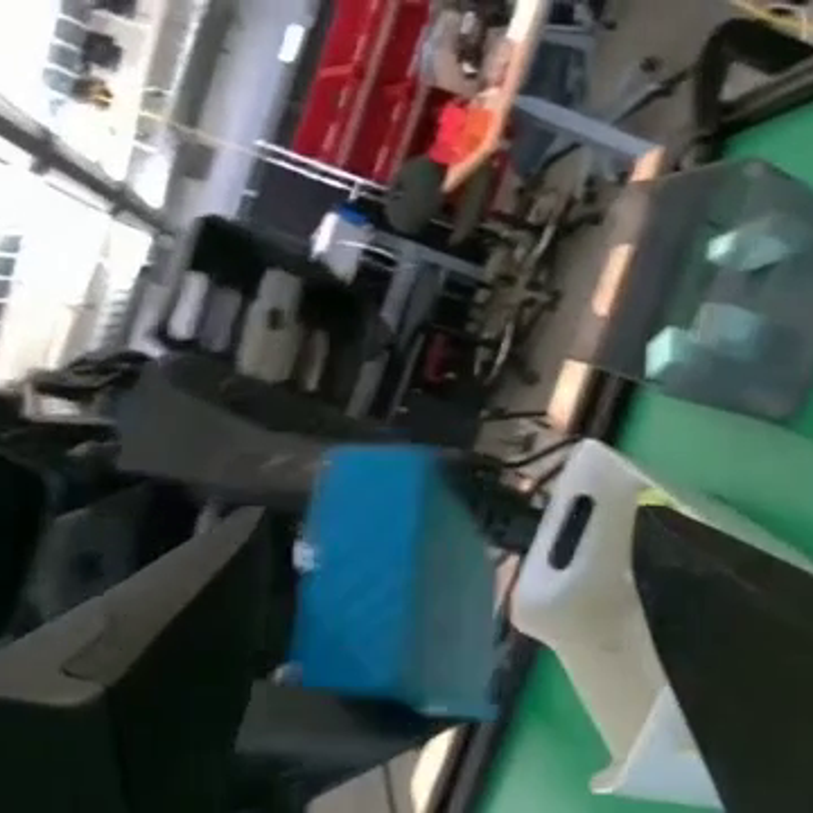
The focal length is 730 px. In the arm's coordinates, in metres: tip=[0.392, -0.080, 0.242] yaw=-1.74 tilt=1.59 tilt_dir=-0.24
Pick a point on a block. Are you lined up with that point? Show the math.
Block: at (380, 572)
Going straight down, the gripper lands at: (448, 534)
Offset right in the picture ≈ -0.003 m
Offset up in the picture ≈ -0.014 m
Picture right, in the arm's axes = (cos(yaw), sin(yaw)) = (cos(-1.74), sin(-1.74)) = (-0.168, -0.986)
Picture up, in the arm's axes = (-sin(yaw), cos(yaw)) = (0.986, -0.168)
Move = offset right * picture right + offset up * picture up = -0.003 * (-0.168, -0.986) + (-0.014) * (0.986, -0.168) = (-0.013, 0.005) m
Target = tip + move = (0.392, -0.080) + (-0.013, 0.005) = (0.379, -0.075) m
Length of the move = sqrt((-0.013)^2 + 0.005^2) = 0.014 m
Lined up (within 0.02 m)? 0.014 < 0.02, so yes
